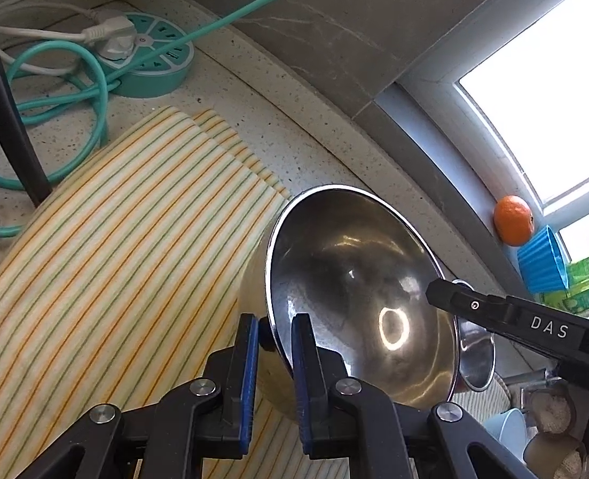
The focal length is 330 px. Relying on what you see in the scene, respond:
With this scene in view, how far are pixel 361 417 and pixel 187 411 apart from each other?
4.0 centimetres

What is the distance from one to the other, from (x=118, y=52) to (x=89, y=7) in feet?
0.493

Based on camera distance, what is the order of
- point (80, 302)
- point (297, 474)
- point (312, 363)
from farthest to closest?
1. point (297, 474)
2. point (80, 302)
3. point (312, 363)

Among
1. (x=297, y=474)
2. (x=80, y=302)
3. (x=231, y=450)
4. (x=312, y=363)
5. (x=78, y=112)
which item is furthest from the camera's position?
(x=78, y=112)

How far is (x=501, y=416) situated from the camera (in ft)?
0.855

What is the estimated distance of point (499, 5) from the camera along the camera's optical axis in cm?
27.5

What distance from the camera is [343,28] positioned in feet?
0.931

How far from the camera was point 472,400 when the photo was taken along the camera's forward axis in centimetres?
32.3

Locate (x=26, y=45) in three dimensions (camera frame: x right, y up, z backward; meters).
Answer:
(-0.262, 0.194, -0.201)

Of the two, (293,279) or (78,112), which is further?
(78,112)

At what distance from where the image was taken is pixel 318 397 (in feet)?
0.242

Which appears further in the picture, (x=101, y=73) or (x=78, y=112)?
(x=78, y=112)

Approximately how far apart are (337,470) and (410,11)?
1.304ft

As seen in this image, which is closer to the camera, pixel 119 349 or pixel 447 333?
pixel 119 349

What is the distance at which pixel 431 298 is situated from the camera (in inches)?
7.81

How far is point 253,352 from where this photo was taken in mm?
95

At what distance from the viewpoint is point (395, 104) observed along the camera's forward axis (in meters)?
0.368

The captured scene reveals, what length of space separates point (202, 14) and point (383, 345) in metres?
0.373

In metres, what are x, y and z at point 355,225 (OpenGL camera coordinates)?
(0.037, 0.009, -0.200)

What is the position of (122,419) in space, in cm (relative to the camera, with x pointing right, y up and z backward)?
(-4.0, -4.3, -6.1)

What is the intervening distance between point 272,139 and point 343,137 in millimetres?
85

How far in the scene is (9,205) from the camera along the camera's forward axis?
0.163m

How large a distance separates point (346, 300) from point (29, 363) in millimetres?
187
